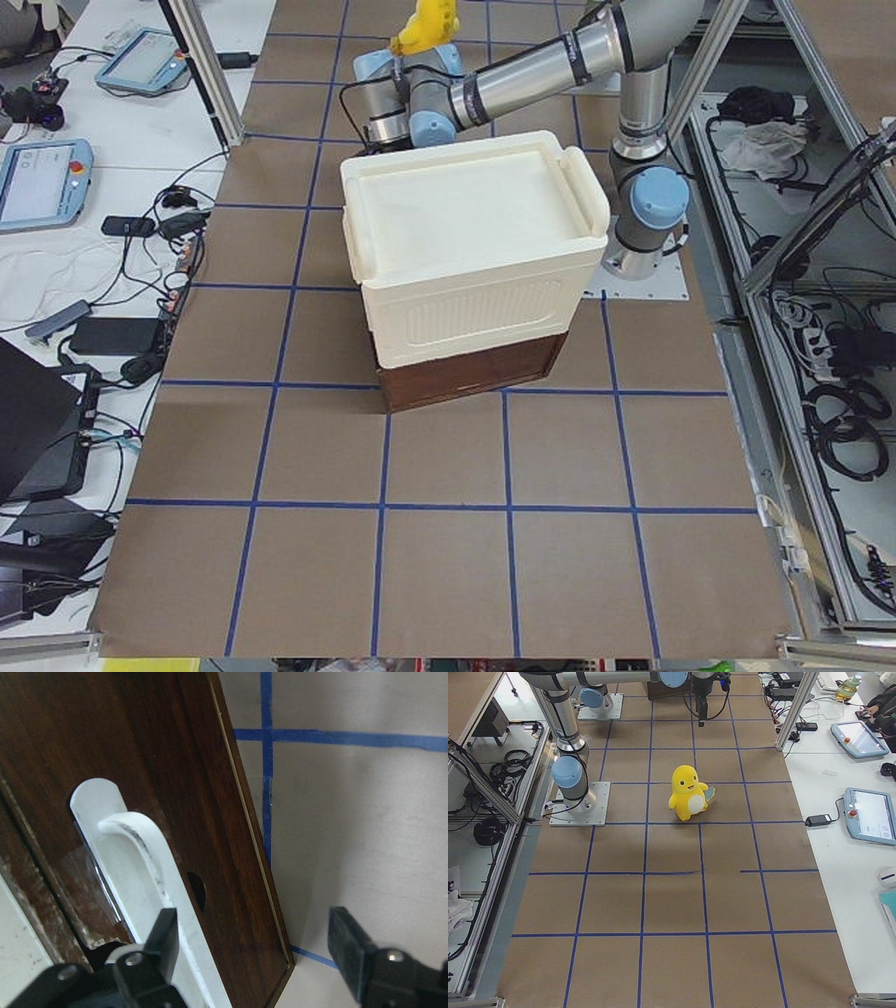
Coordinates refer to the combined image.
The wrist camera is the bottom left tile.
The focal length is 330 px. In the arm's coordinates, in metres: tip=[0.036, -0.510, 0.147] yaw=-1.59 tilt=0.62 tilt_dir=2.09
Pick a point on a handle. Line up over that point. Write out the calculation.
Handle: at (132, 875)
Going straight down, the gripper lands at: (340, 810)
Offset right in the image ≈ -0.071 m
Offset up in the image ≈ 0.006 m, ignoring height (the point only appears below the landing spot because of the viewpoint)
Image right, in the arm's axes = (cos(yaw), sin(yaw)) = (cos(-1.59), sin(-1.59)) = (-0.019, -1.000)
Image up, in the arm's axes = (-sin(yaw), cos(yaw)) = (1.000, -0.019)
Move = offset right × image right + offset up × image up = -0.071 × (-0.019, -1.000) + 0.006 × (1.000, -0.019) = (0.007, 0.071) m
Goal = tip + move = (0.036, -0.510) + (0.007, 0.071) = (0.043, -0.439) m
Length of the move = √(0.007² + 0.071²) = 0.071 m
Lined up already (within 0.02 m)? 0.071 ≥ 0.02, so no
